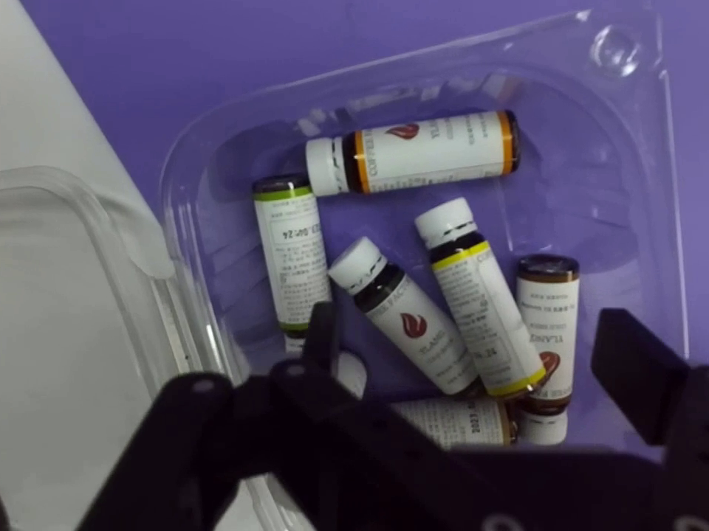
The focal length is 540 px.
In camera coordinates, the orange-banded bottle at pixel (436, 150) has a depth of 192 mm.
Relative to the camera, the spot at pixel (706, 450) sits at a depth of 86 mm.
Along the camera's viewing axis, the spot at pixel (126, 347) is 254 mm out.
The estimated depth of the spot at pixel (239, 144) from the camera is 224 mm.
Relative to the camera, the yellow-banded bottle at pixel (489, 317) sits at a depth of 208 mm.
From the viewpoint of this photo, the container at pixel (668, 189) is 217 mm away.
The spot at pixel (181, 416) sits 102 mm from the camera.
